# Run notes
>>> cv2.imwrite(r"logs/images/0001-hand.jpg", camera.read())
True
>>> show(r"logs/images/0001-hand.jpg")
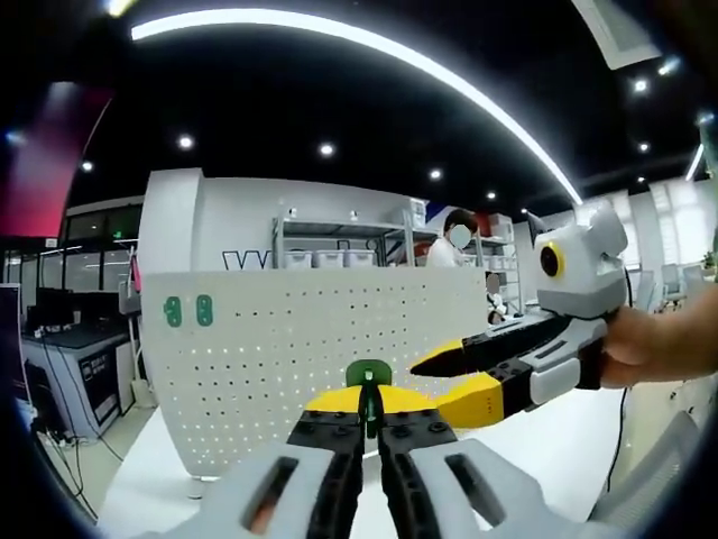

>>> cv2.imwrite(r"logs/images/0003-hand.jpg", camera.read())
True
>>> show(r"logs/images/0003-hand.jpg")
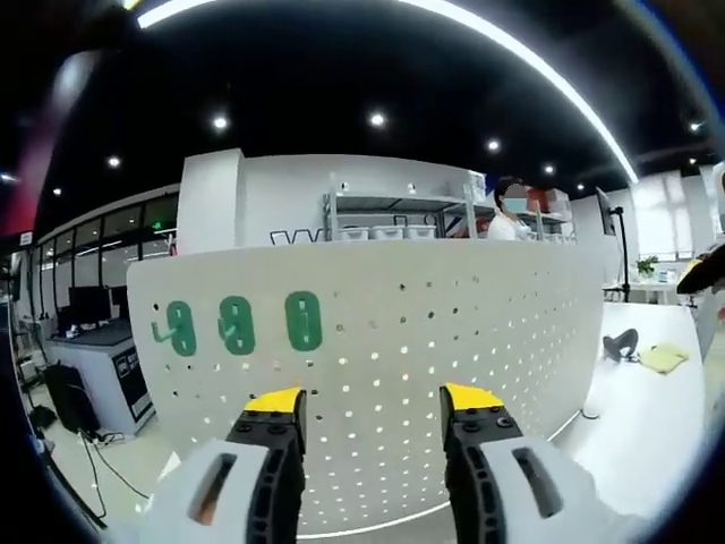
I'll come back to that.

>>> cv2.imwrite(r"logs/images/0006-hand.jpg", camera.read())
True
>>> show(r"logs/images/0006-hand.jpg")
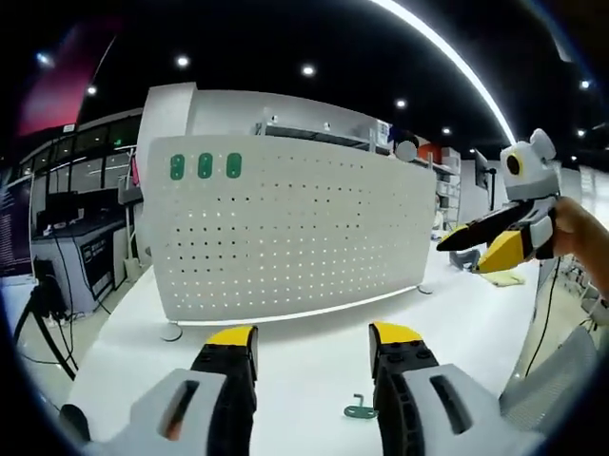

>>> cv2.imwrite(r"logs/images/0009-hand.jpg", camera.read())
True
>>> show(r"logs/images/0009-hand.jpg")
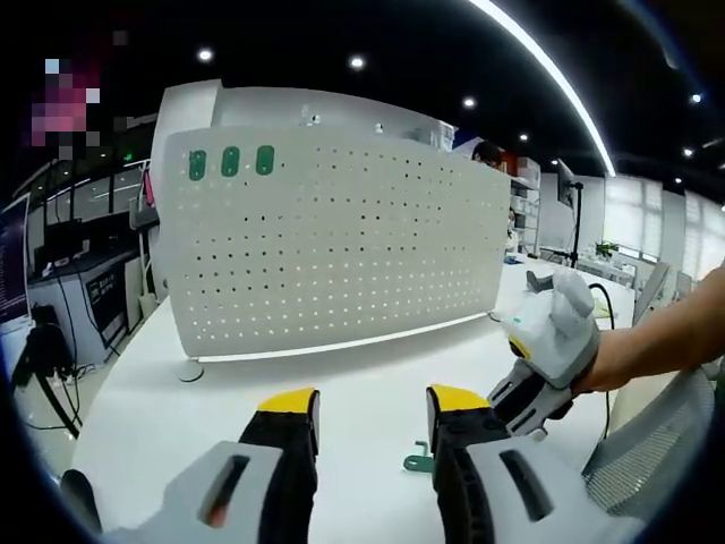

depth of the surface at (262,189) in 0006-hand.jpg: 1 ft.
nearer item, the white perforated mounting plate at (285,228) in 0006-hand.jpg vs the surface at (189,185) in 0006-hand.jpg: The surface at (189,185) in 0006-hand.jpg.
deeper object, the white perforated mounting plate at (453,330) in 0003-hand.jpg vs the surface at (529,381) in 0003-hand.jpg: The surface at (529,381) in 0003-hand.jpg.
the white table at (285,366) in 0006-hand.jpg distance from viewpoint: 1 ft.
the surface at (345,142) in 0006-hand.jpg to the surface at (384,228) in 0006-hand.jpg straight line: 8 ft.
